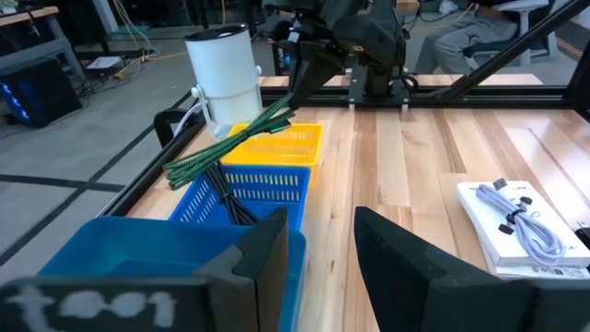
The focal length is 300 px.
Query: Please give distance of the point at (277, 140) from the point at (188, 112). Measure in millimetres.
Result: about 221 mm
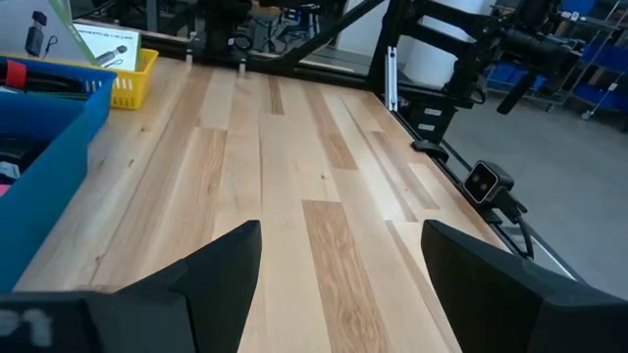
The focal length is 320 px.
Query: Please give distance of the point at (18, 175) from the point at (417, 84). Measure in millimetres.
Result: about 789 mm
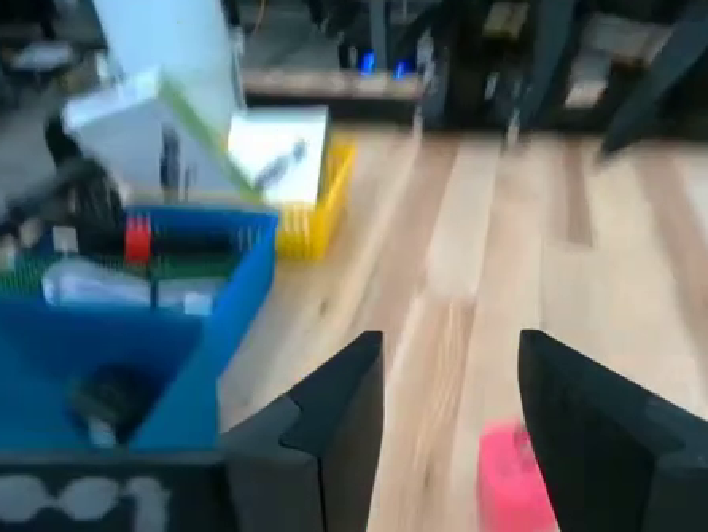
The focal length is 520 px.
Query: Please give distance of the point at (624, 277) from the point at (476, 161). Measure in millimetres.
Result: about 222 mm
